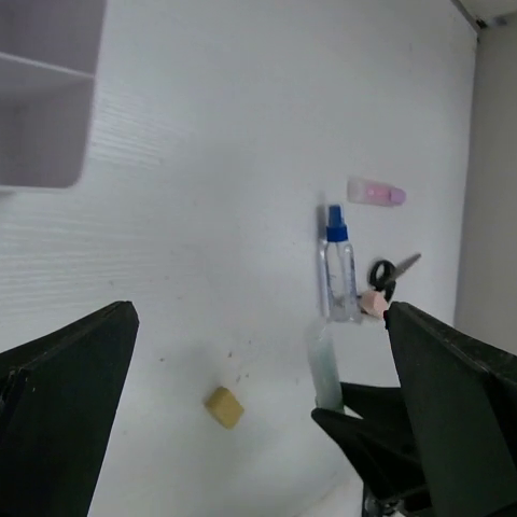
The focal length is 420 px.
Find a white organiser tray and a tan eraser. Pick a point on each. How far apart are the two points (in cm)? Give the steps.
White organiser tray: at (14, 61), depth ≈ 15.3 cm
Tan eraser: at (223, 404), depth ≈ 35.7 cm
Offset in the image plane ≈ 20.0 cm
Depth offset = 35.7 − 15.3 = 20.4 cm
Straight-line distance = √(offset in the image plane² + depth offset²) = √(20.0² + 20.4²) = 28.6 cm
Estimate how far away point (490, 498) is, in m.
0.08
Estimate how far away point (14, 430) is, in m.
0.08
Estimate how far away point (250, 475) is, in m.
0.41
